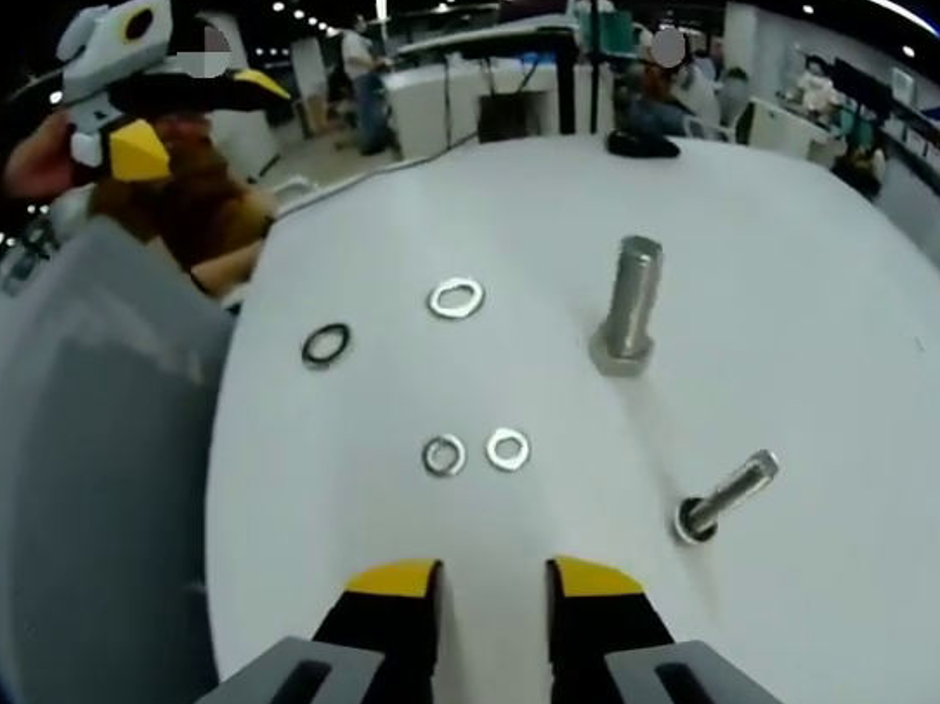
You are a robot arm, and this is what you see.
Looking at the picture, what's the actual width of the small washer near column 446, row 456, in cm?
1.9 centimetres.

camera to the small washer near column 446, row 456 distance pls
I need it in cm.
15.9 centimetres.

